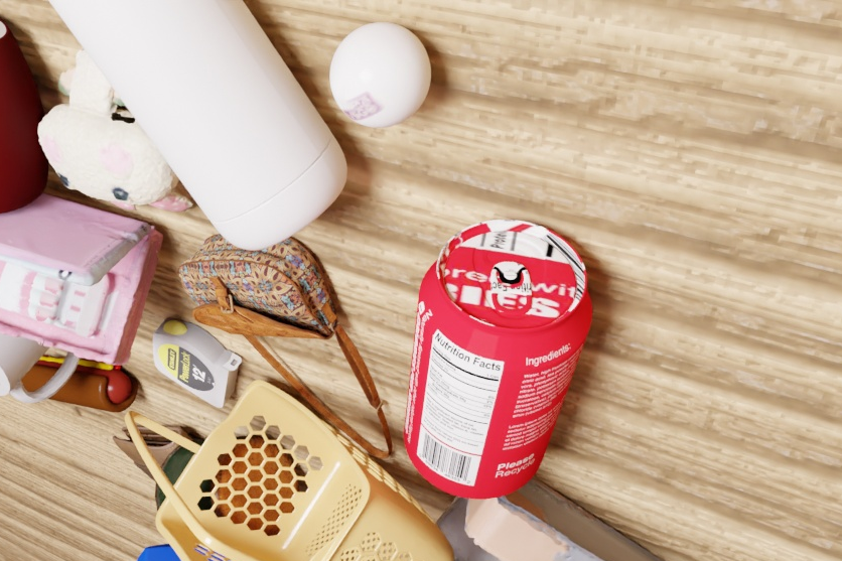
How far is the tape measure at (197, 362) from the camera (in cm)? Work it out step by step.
Edge pixels: (154, 332), (235, 387)
Real size ≈ 6.9 cm
Apparent size = √((235 − 154)² + (387 − 332)²) = 98 px
Focal length ≈ 920 px
Depth = focal length × real size ÷ apparent size = 920 × 6.9 ÷ 98 = 64.8 cm
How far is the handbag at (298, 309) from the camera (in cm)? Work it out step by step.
Edge pixels: (178, 270), (391, 436)
Real size ≈ 16.6 cm
Apparent size = √((391 − 178)² + (436 − 270)²) = 270 px
Depth = focal length × real size ÷ apparent size = 920 × 16.6 ÷ 270 = 56.6 cm
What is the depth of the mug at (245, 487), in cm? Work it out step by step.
Edge pixels: (275, 426), (213, 518)
Real size ≈ 8.5 cm
Apparent size = √((275 − 213)² + (518 − 426)²) = 111 px
Depth = focal length × real size ÷ apparent size = 920 × 8.5 ÷ 111 = 70.5 cm
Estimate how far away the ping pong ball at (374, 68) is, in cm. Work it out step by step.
Edge pixels: (378, 22), (378, 128)
Real size ≈ 4.2 cm
Apparent size = 128 − 22 = 106 px
Depth = focal length × real size ÷ apparent size = 920 × 4.2 ÷ 106 = 36.5 cm
